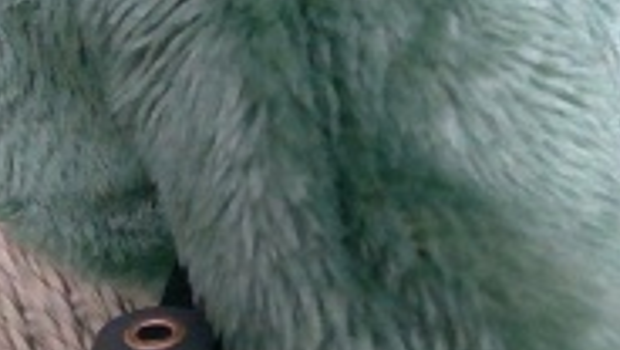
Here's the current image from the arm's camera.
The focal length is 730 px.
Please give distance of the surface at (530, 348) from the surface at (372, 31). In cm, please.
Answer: Roughly 3.3 cm.
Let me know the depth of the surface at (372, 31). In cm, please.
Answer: Its depth is about 7.1 cm.
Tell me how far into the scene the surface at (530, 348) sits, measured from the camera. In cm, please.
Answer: Roughly 6.4 cm.
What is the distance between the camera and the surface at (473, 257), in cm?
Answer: 6.6 cm from the camera.
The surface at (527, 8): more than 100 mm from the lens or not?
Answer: no
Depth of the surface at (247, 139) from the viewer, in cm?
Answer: About 7.2 cm.
